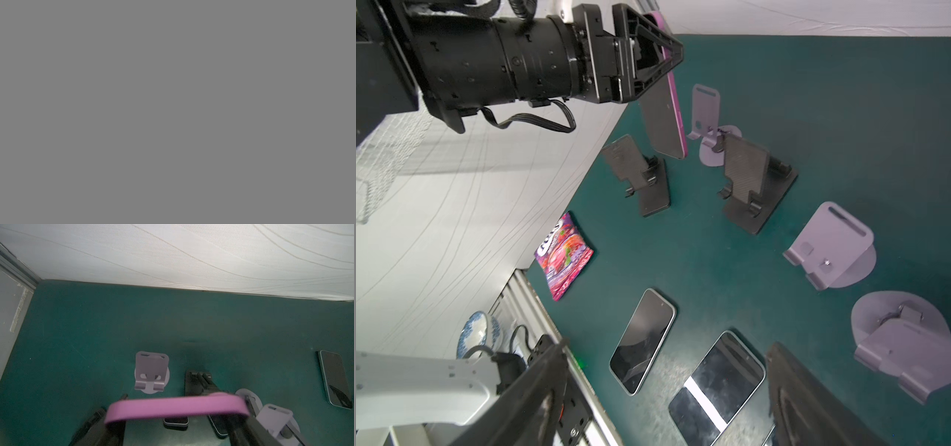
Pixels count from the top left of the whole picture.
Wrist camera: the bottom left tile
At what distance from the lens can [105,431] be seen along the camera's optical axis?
6.5cm

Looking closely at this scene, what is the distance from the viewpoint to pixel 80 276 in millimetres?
366

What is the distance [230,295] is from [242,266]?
0.10 m

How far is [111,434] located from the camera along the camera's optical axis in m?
0.07

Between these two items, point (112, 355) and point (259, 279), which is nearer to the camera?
point (112, 355)

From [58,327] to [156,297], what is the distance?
0.27 metres

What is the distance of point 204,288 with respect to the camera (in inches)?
16.51

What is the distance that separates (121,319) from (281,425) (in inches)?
16.88

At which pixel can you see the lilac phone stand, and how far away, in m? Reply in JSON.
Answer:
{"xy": [152, 373], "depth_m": 0.237}

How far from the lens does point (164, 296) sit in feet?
1.28

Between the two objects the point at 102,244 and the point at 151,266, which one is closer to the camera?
the point at 102,244

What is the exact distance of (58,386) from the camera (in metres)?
0.28

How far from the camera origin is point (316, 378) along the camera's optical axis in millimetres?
366

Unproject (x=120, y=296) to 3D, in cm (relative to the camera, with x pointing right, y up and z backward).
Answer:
(-16.1, 9.7, -37.3)

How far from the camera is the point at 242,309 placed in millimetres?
413

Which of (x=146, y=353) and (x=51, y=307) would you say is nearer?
(x=146, y=353)

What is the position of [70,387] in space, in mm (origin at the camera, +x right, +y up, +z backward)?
(-236, -120, -281)

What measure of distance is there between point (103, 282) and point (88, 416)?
337 millimetres
